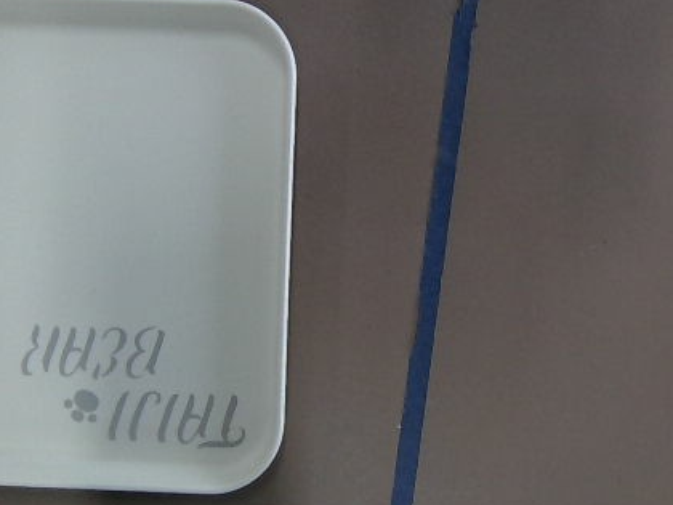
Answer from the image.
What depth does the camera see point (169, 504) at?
0.358 meters
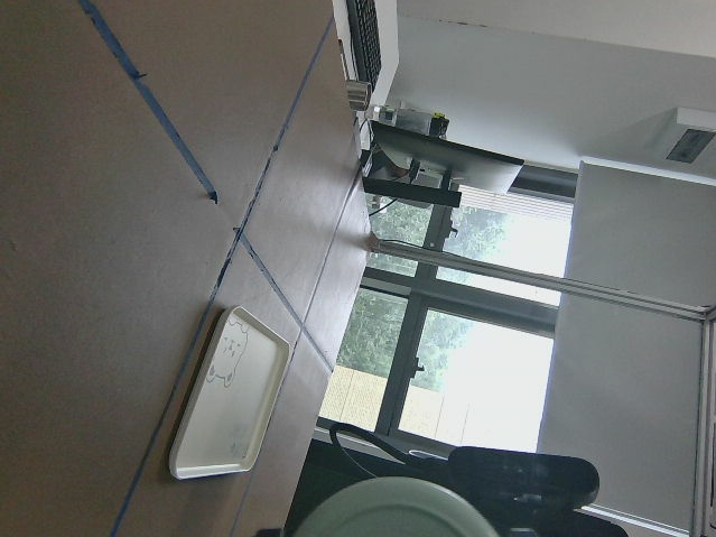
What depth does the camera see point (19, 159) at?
0.334 meters
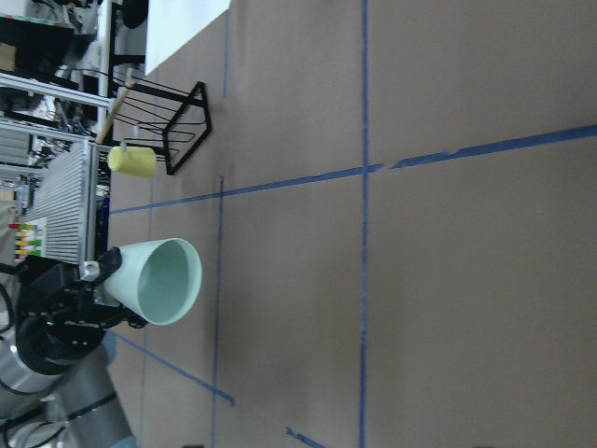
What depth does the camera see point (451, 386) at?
0.469 meters
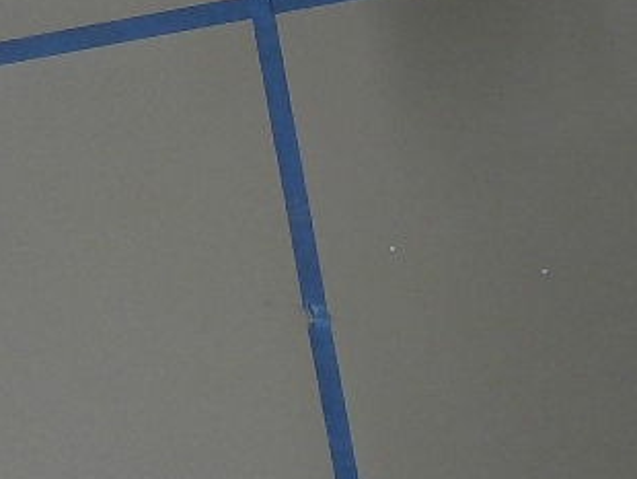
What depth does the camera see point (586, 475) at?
0.414 meters
